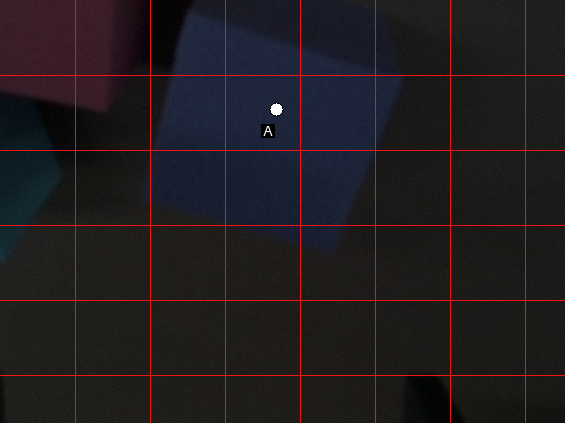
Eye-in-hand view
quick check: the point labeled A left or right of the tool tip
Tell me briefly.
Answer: The point labeled A? right.
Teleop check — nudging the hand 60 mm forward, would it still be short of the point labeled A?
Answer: no
